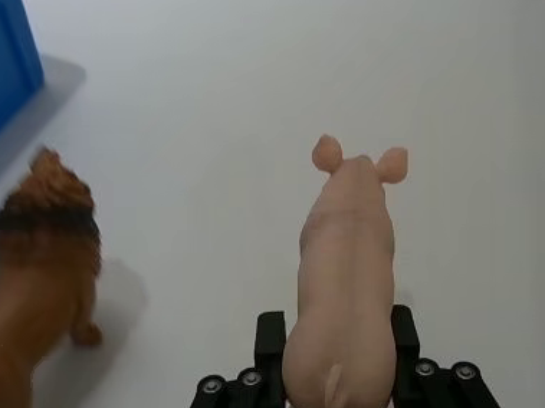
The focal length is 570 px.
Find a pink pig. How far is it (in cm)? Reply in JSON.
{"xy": [342, 270], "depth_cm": 16.0}
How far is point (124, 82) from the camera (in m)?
0.319
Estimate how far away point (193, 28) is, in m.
0.361
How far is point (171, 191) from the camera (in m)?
0.267
